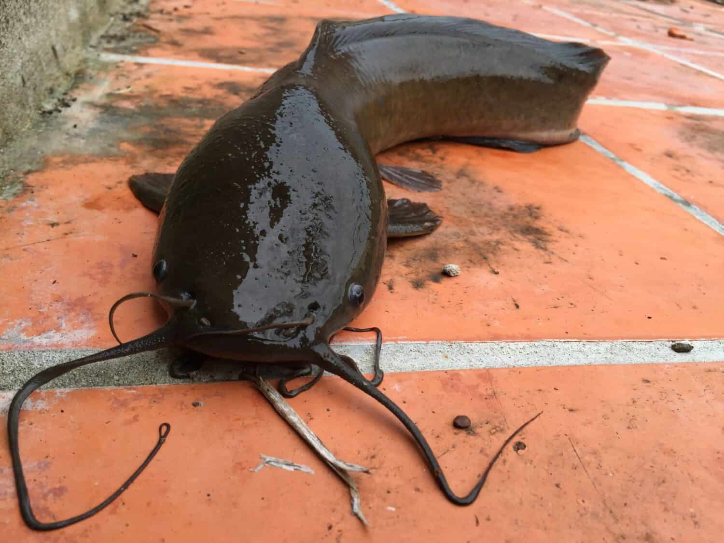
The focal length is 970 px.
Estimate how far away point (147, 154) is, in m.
0.37
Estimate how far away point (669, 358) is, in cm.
29.2
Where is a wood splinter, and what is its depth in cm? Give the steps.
Position in the image: (314, 444)
Edge pixels: (257, 377), (368, 525)
Size in pixels = √((368 − 257)² + (525 − 377)²) = 185 px
True size ≈ 4.8 cm
Depth = focal length × true size / size in pixels = 970 × 4.8 / 185 = 25.2 cm
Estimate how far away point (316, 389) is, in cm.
26.8
